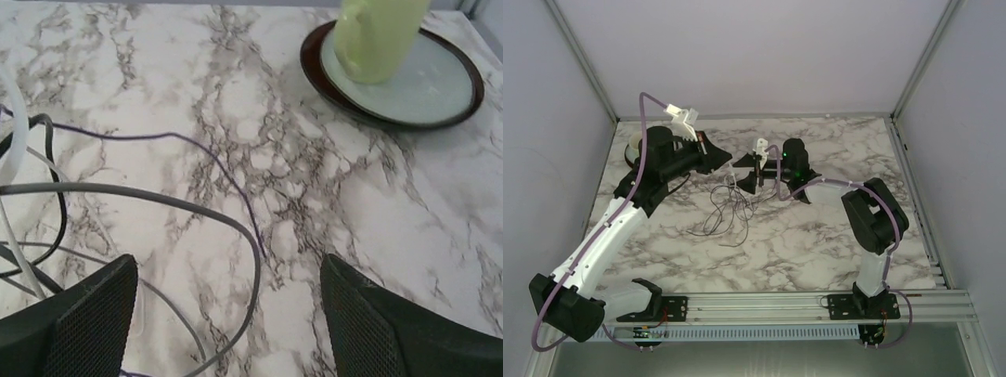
Counting only the direction the gripper points, the dark-rimmed saucer at (429, 90) is ahead of the jaw tips by 13 inches.
For alignment with the pale green cup at (380, 9), the direction of travel is right.
Along the tool axis, the pale green cup at (380, 9) sits beyond the tool tip by 12 inches.
